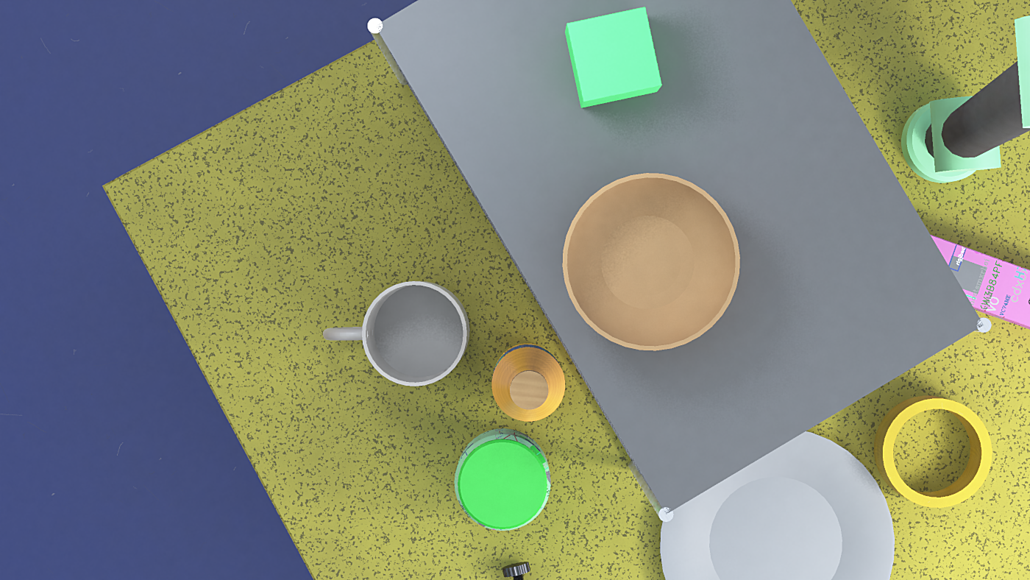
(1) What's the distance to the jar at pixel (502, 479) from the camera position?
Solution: Around 1.86 meters.
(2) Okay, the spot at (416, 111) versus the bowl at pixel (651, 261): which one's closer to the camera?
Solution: The bowl at pixel (651, 261) is the nearer one.
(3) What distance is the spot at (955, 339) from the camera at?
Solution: It's about 1.55 meters away.
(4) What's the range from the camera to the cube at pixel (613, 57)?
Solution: 1.49 meters from the camera.
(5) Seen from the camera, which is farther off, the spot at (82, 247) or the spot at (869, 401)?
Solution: The spot at (82, 247), it's more distant.
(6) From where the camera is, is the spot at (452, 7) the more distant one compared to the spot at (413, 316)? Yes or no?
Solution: No.
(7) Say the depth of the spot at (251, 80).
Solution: I'd estimate 2.64 meters.
